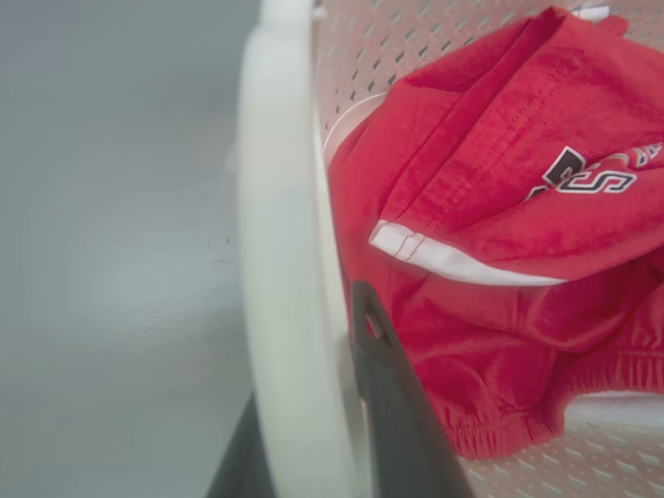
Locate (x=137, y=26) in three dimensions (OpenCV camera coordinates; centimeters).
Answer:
(-10.3, -11.9, 20.0)

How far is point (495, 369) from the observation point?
17.3 cm

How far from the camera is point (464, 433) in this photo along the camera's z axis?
0.533 feet

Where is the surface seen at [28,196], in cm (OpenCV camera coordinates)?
(-16.0, -2.8, 19.5)

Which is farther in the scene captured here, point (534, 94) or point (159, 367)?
point (159, 367)

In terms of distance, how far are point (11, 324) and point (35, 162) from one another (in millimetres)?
87

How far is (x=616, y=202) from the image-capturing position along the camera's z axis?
0.475 ft

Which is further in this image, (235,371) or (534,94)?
(235,371)

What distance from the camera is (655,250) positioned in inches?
5.65

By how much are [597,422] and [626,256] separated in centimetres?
8.6

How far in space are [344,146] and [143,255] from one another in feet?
0.403

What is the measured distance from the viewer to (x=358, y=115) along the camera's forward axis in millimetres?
196

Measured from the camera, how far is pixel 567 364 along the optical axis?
0.530 ft

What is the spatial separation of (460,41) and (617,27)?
8.1cm

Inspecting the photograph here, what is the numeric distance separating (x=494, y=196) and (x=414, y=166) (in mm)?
40

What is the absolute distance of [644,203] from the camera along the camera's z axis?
14.4 cm

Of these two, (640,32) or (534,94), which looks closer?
(534,94)

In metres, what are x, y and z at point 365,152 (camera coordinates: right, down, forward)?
(0.017, -0.048, 0.187)

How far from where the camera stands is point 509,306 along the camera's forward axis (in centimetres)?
16.9

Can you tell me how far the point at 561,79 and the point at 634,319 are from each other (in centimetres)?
10.3

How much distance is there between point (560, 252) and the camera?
15.1cm
